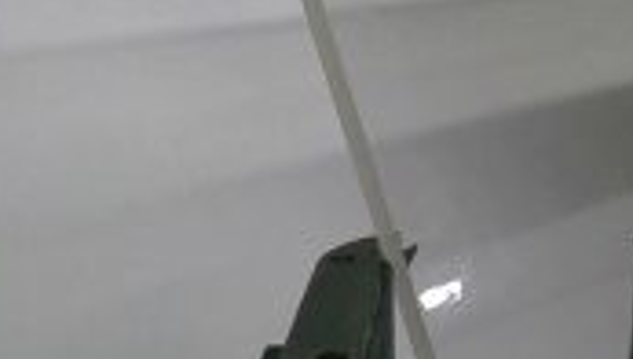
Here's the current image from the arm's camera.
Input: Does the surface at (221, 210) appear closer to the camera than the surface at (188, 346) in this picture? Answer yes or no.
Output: No
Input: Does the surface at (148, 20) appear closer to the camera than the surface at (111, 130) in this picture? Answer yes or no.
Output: No
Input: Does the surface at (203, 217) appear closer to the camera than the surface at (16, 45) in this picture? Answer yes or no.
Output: Yes
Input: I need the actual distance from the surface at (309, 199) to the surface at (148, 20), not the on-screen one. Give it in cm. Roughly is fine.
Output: 8 cm
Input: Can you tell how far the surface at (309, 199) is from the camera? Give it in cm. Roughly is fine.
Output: 21 cm
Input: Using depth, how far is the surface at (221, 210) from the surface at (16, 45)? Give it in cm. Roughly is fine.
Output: 8 cm
